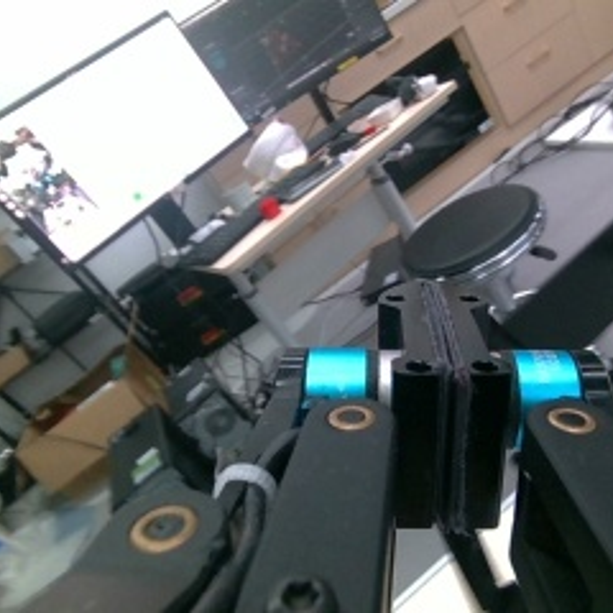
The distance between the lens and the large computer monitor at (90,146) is 4 feet.
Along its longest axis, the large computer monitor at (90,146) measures 2 feet.
